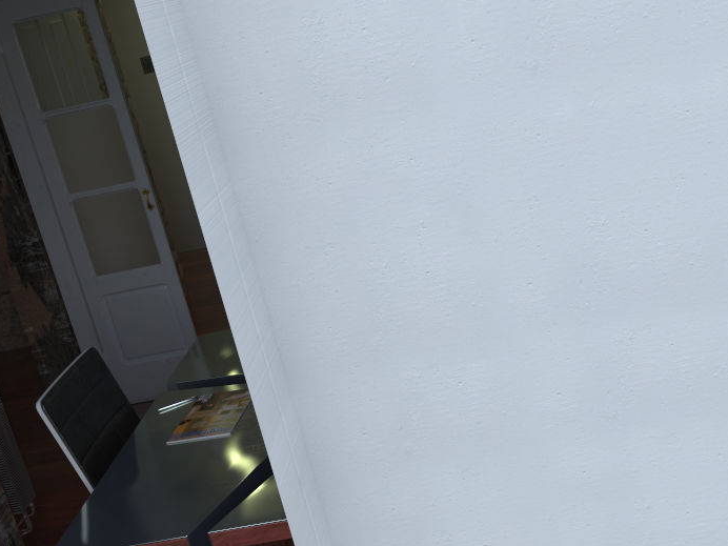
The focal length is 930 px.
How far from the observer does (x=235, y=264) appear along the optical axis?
160 centimetres

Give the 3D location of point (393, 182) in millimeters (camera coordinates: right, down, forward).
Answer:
(52, -158, 1624)

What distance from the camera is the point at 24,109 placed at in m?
4.68

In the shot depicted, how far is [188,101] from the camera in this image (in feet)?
4.96

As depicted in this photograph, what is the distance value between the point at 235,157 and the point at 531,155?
1.70 ft

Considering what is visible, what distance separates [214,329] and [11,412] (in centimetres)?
122

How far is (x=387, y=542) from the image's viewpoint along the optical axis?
1881mm

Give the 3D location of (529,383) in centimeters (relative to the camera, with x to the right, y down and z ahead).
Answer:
(31, 20, 173)

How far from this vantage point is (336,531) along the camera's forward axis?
1.88m

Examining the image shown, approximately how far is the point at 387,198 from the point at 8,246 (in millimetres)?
3814

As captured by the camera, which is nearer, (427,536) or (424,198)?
(424,198)

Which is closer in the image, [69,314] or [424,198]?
[424,198]

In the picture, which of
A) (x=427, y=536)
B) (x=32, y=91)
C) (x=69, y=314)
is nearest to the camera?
(x=427, y=536)

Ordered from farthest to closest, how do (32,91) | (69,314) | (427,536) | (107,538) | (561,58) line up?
(69,314) → (32,91) → (107,538) → (427,536) → (561,58)

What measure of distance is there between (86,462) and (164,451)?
9.9 inches

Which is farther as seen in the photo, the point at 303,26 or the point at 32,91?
the point at 32,91

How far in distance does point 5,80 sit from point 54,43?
0.30m

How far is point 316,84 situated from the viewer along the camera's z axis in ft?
5.18

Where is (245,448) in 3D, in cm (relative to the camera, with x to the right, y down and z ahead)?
(-36, 53, 294)

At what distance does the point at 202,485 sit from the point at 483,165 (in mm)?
1588

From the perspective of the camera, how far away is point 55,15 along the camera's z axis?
4.51 meters

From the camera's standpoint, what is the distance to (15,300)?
507 cm

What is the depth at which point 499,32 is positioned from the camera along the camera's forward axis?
1.51 meters
